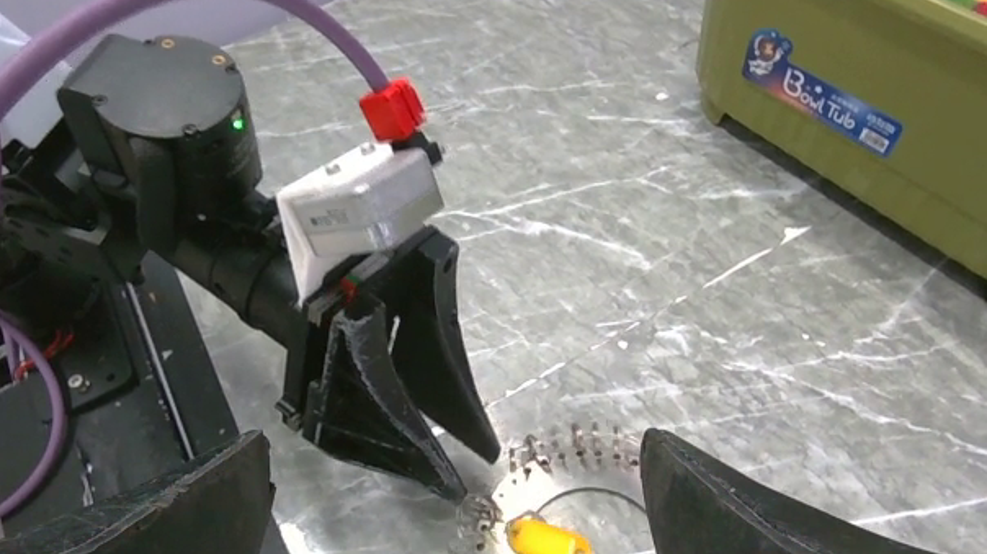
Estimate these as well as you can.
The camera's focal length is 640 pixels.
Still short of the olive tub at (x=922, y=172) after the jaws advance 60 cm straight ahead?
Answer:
no
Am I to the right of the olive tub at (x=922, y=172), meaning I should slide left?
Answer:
no
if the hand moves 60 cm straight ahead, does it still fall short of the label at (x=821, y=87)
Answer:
no
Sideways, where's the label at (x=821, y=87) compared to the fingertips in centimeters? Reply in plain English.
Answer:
From here, 23.0 cm to the right.
